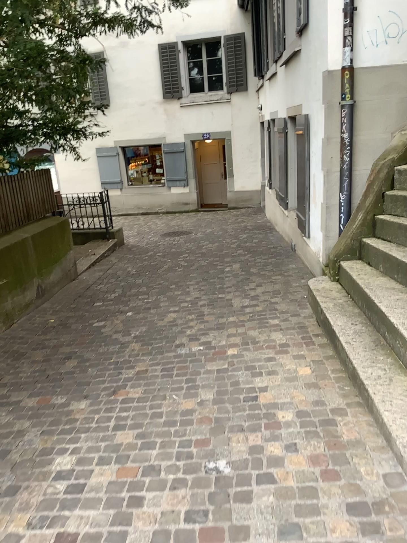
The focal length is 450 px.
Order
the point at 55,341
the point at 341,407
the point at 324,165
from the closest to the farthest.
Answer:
the point at 341,407, the point at 55,341, the point at 324,165

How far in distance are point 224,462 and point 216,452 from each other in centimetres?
10

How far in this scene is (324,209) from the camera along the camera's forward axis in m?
4.61

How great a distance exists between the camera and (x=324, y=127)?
14.6 feet

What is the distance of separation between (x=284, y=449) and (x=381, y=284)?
174 centimetres

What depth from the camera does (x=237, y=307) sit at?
14.8ft

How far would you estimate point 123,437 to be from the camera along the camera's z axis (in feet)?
8.41

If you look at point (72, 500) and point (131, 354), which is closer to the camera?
point (72, 500)

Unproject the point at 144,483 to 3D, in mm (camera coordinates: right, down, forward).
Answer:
(-280, 1043, 2156)

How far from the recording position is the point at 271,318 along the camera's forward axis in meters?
4.12

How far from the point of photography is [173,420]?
2668mm

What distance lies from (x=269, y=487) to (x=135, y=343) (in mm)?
2072

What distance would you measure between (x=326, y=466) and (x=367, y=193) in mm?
2762

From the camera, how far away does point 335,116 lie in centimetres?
430

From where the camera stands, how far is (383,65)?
4.18 meters

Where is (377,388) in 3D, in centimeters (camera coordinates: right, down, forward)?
(97, 68, 251)

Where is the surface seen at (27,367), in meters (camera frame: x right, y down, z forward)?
(-1.42, 0.82, 3.66)

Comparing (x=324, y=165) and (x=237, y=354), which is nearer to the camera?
(x=237, y=354)

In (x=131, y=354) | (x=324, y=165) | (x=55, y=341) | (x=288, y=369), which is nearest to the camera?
(x=288, y=369)

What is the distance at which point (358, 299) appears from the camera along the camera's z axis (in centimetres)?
364

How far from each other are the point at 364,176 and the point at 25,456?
3.76 metres

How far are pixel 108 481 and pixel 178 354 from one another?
57.1 inches
